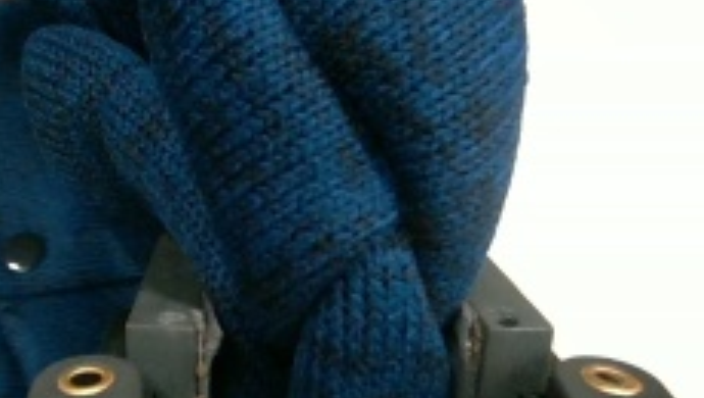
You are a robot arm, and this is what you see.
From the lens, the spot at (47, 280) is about 16 cm away.
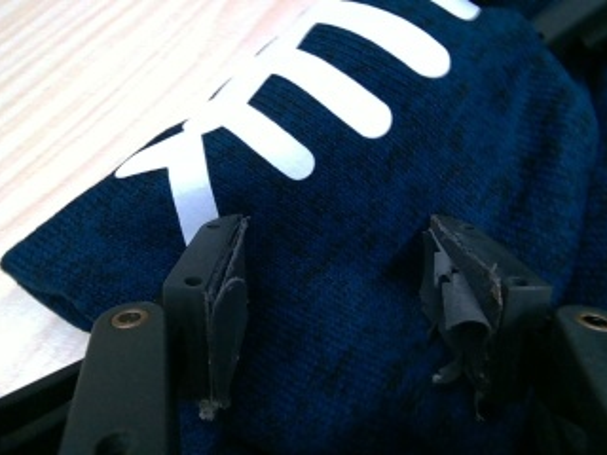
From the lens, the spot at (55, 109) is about 15 cm away.
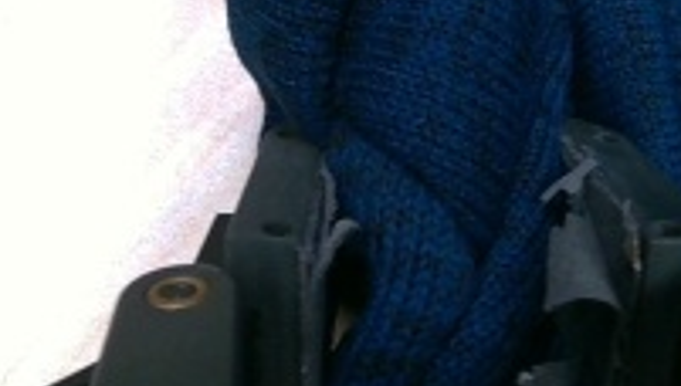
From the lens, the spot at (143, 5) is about 12 cm away.
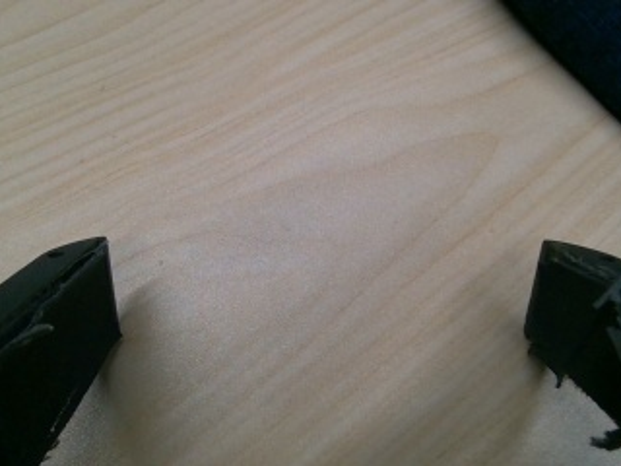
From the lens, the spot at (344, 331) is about 10 cm away.
